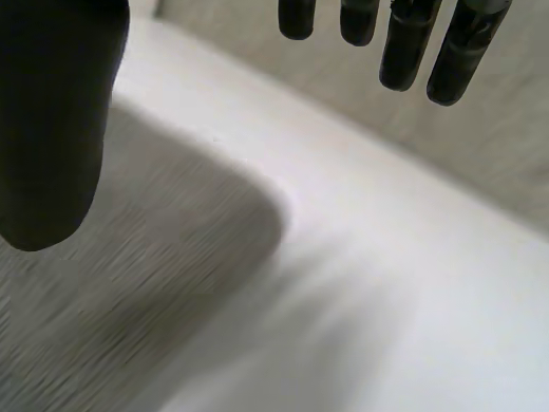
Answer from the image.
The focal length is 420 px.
- larger camera distance the spot at [521, 44] or the spot at [330, 62]: The spot at [330, 62]
- the spot at [280, 101] range from camera: 66 cm
- the spot at [432, 171] minus the spot at [477, 237] depth: 11 cm
- distant one of the spot at [506, 229], the spot at [526, 320]: The spot at [506, 229]
- the spot at [506, 229] ↔ the spot at [526, 320] distance: 16 cm
- d(the spot at [521, 44], the spot at [432, 171]): 20 cm
- the spot at [330, 62] / the spot at [280, 101] distance: 11 cm
